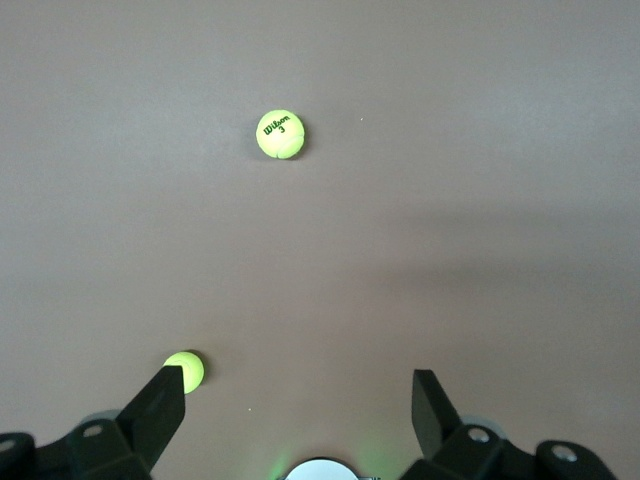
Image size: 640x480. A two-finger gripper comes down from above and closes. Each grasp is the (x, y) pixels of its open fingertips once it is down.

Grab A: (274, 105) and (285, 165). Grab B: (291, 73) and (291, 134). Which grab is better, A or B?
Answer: A

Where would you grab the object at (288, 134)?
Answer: [[267, 161], [296, 108]]

